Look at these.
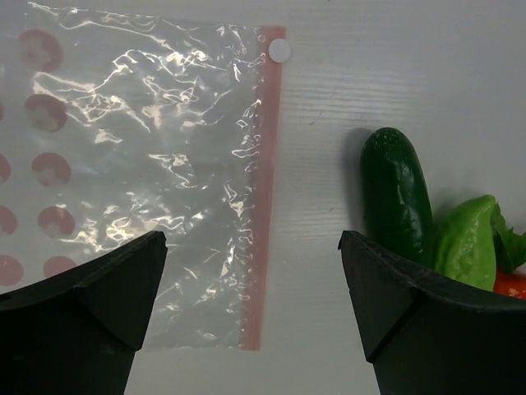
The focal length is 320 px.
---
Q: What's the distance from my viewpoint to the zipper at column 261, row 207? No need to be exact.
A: 10 inches.
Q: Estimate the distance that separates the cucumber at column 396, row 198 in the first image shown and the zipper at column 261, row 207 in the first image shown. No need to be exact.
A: They're about 4 inches apart.
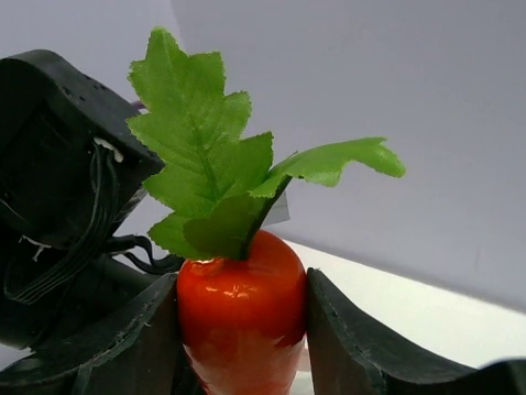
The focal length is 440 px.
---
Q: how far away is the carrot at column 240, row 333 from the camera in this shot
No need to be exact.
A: Close to 5 inches.
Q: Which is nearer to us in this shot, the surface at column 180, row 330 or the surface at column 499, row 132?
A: Closer: the surface at column 180, row 330
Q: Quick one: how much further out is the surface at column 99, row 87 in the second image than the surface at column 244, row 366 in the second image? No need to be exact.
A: 2 inches, approximately.
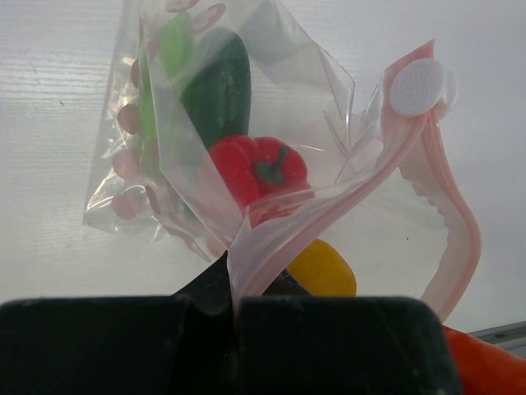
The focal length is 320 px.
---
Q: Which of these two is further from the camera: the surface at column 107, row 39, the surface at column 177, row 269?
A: The surface at column 177, row 269 is deeper.
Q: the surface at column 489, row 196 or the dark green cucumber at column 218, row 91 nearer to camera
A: The dark green cucumber at column 218, row 91.
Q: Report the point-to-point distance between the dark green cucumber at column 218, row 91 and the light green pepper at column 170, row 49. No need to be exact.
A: About 2 inches.
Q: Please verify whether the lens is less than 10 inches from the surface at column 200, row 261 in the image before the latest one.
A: Yes
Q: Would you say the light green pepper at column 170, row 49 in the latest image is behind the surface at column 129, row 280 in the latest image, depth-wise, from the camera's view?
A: No
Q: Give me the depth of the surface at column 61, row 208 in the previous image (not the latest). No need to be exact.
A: It's roughly 6 inches from the lens.
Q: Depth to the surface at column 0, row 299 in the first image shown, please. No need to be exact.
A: Approximately 3 inches.
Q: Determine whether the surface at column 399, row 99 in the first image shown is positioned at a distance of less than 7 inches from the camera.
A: No
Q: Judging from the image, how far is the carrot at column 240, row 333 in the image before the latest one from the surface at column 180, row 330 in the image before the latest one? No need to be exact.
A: Looks like 1 inch.
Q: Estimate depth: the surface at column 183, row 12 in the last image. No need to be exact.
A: Roughly 11 inches.
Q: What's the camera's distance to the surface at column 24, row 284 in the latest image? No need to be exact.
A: The surface at column 24, row 284 in the latest image sits about 12 inches away.
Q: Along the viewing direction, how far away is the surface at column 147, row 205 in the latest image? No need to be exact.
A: That's 12 inches.
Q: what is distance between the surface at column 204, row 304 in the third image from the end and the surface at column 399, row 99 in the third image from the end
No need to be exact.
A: My estimate is 9 inches.
